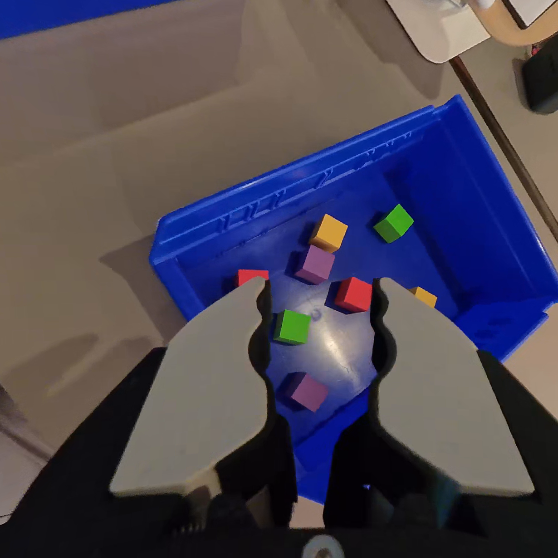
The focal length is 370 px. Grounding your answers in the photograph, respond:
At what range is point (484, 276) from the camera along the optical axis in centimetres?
37.0

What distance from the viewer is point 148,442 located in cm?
7.1

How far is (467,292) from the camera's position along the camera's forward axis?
1.304 feet

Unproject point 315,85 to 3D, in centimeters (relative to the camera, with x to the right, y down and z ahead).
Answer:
(4.5, -20.5, 40.7)

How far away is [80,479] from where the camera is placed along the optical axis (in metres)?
0.07

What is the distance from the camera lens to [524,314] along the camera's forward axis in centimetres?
31.5

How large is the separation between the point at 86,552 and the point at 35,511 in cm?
1.3

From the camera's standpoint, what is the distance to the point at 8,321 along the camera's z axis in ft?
0.95

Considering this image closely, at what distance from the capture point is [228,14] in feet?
1.30

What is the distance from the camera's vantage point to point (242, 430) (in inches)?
2.80

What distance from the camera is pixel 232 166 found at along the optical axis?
363 millimetres

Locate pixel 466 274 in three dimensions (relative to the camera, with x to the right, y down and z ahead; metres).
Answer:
(0.213, -0.004, 0.388)

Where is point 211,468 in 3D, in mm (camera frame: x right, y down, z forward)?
(-11, 34, 65)
